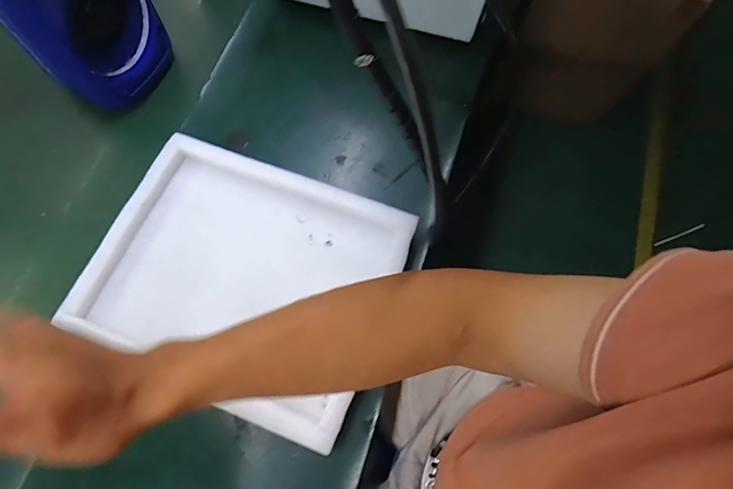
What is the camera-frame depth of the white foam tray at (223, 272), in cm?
49.7
